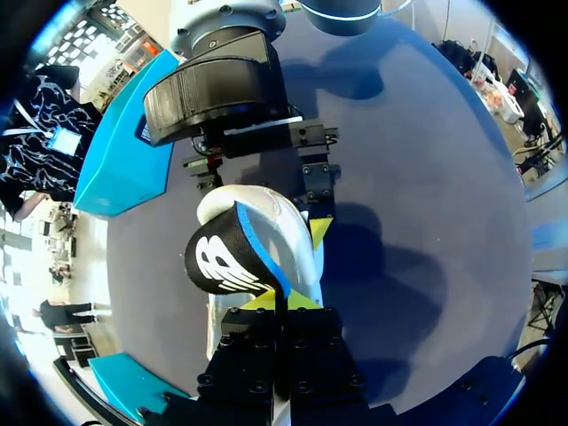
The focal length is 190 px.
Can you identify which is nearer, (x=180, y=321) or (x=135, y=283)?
(x=180, y=321)

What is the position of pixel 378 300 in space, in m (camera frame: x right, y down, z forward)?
(0.102, 0.088, 0.167)

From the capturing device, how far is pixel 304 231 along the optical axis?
0.12m

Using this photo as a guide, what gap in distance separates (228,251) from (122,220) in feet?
1.48

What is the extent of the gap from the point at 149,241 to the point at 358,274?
350mm

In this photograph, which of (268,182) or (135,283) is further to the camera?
(135,283)

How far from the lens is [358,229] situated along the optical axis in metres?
0.19

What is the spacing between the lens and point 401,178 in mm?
182

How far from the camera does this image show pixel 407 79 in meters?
0.20

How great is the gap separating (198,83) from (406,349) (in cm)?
28.3

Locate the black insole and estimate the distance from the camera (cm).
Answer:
[226, 261], 9.5 cm

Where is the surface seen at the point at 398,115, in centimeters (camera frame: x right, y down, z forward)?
(16.1, -14.1, 19.4)

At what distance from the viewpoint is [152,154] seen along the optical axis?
0.27 metres

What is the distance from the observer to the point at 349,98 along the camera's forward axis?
0.22 m

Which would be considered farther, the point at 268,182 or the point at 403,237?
the point at 268,182

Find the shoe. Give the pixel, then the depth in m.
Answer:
(267, 209), 0.110 m

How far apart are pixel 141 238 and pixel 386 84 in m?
0.52

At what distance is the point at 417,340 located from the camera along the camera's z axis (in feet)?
0.45

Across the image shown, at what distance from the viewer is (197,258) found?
0.324 ft
